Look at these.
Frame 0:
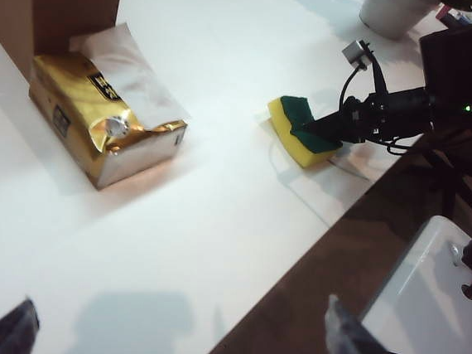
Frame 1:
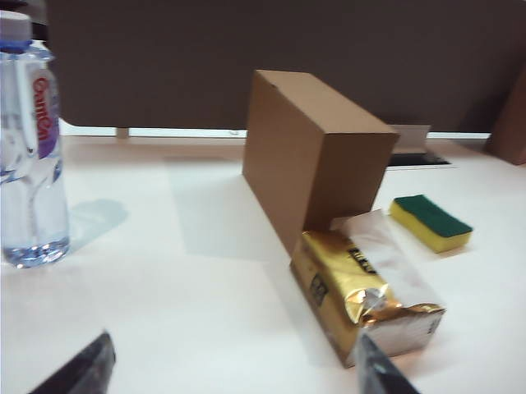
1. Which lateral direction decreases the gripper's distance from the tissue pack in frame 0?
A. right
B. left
B. left
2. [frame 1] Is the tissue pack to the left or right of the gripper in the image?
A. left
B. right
B. right
